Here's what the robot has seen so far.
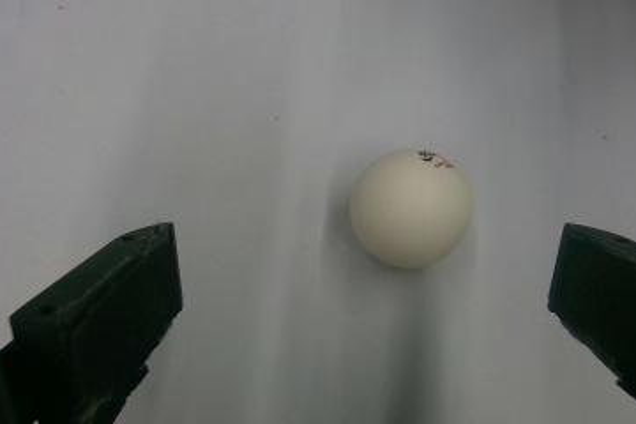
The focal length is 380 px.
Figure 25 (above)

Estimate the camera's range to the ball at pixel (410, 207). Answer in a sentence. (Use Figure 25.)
It's roughly 11.3 centimetres from the lens.
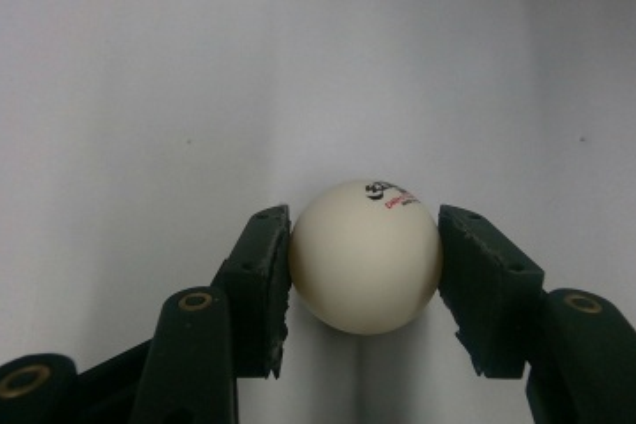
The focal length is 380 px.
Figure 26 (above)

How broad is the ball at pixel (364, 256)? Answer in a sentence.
It measures about 3.3 centimetres.
